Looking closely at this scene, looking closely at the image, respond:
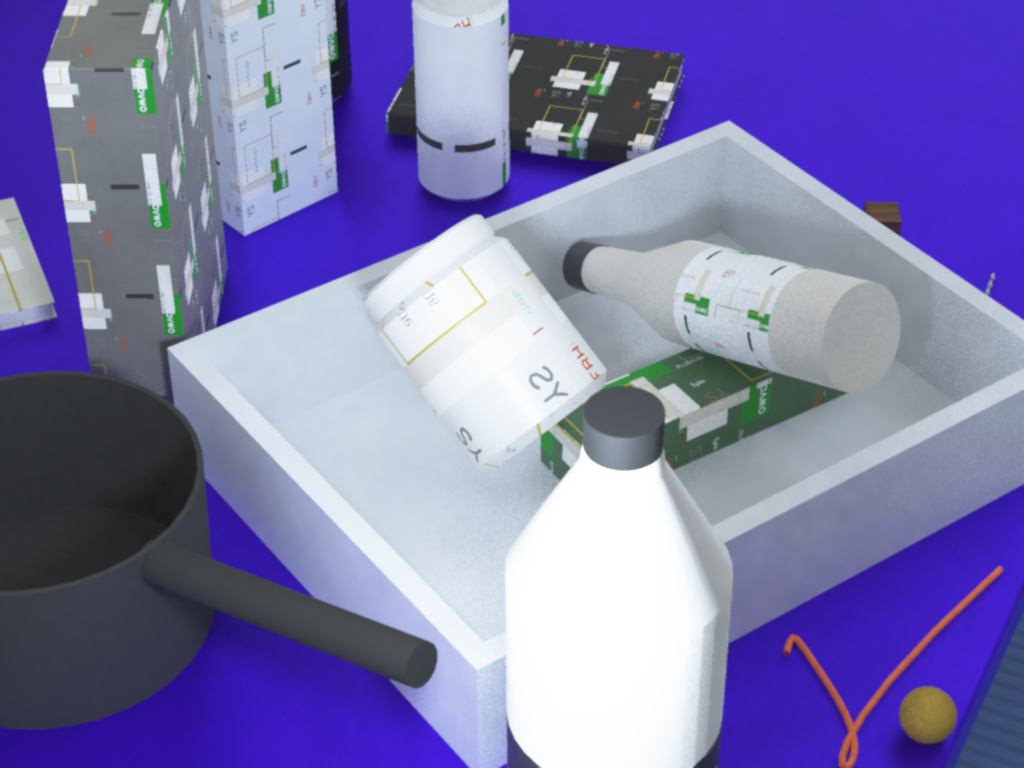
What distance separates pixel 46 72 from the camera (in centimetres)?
114.8

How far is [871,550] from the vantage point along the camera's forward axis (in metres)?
1.194

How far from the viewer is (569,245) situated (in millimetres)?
1364

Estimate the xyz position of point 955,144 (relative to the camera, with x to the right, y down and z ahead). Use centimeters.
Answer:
(30.2, -16.3, 152.6)

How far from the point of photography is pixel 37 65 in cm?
161.4

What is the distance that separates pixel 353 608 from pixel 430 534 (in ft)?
0.296

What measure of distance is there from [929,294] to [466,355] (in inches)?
11.72

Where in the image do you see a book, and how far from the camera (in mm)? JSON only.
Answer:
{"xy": [576, 98], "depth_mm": 1545}

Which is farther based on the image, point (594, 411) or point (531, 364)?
point (531, 364)

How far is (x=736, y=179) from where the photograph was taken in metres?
1.406

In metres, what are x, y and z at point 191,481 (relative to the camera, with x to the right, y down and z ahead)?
(-0.167, 0.051, 1.169)

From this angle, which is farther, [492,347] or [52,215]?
[52,215]

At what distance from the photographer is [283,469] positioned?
1.153 meters

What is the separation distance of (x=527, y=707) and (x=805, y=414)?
46.4cm

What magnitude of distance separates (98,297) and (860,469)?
1.400 feet

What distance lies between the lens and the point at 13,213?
4.745 ft

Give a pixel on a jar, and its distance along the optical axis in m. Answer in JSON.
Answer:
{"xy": [483, 342], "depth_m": 1.153}

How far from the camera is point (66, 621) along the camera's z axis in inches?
42.13

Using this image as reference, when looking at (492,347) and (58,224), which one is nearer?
(492,347)
